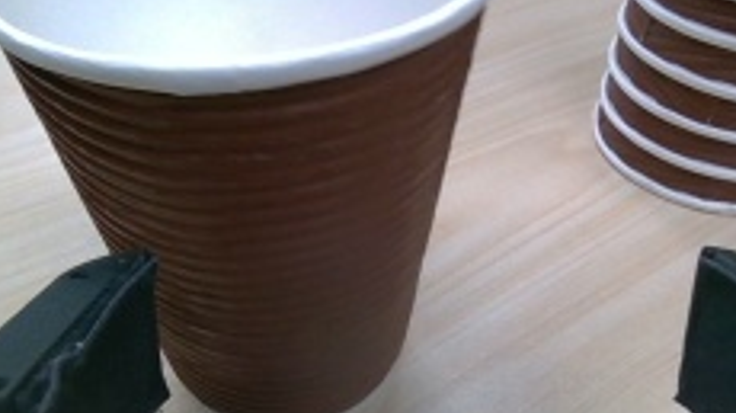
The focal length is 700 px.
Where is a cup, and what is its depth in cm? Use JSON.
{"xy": [225, 8], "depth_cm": 16.1}
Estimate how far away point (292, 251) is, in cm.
12.2
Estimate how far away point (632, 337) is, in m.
0.19
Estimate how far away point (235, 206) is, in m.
0.11
